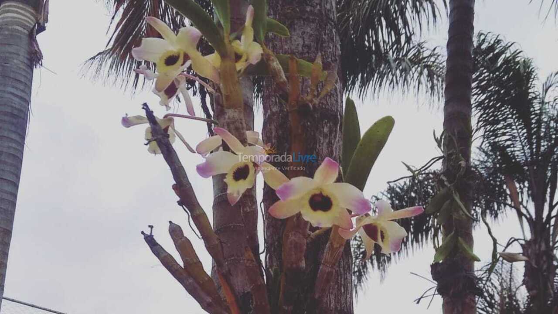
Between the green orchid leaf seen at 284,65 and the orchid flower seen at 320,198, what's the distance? The straight-line distance between the green orchid leaf seen at 284,65 and the orchid flower seen at 320,198 is 149 millimetres.
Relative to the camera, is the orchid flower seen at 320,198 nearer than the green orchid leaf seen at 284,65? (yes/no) Yes
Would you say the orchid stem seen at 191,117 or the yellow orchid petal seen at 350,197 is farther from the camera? Seen from the camera, of the orchid stem seen at 191,117 and the yellow orchid petal seen at 350,197 the further one is the orchid stem.
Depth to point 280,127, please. Relative to the camera, point 280,127 sits at a depth of 763 millimetres.
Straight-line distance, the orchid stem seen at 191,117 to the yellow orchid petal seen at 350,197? The direct distance between the orchid stem seen at 191,117 and the yellow orchid petal seen at 350,197 works out to 166 millimetres.
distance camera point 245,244 Relative to the camera, point 245,244 sits at a depth of 630 millimetres.
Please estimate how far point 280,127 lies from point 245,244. A string stretched from point 280,127 to point 245,244 would measure 163 millimetres.
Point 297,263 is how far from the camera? The camera sees point 297,263 at a depth of 606 millimetres.
